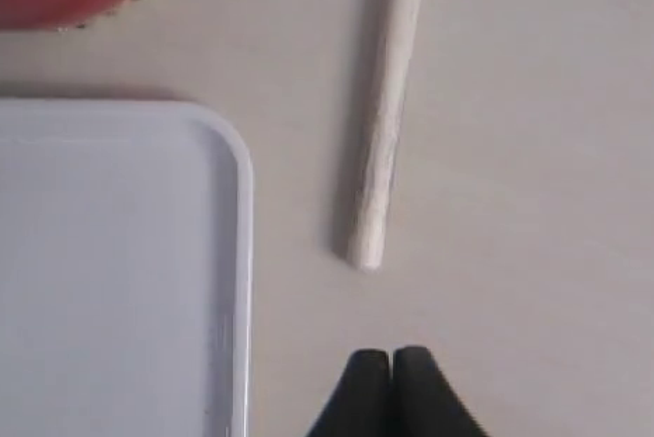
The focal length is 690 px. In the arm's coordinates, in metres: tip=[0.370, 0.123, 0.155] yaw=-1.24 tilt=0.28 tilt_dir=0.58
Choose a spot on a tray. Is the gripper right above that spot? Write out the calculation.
Tray: pixel (93, 221)
Going straight down, the gripper lands at: (405, 254)
Offset right in the image ~ -0.134 m
Offset up in the image ~ 0.010 m
Image right, in the arm's axes = (cos(yaw), sin(yaw)) = (cos(-1.24), sin(-1.24)) = (0.325, -0.946)
Image up, in the arm's axes = (-sin(yaw), cos(yaw)) = (0.946, 0.325)
Move = offset right * image right + offset up * image up = -0.134 * (0.325, -0.946) + 0.010 * (0.946, 0.325) = (-0.034, 0.130) m
New position = tip + move = (0.370, 0.123) + (-0.034, 0.130) = (0.336, 0.253) m
Distance to move = sqrt((-0.034)**2 + 0.130**2) = 0.134 m
Lined up (within 0.02 m)? 0.134 >= 0.02, so no
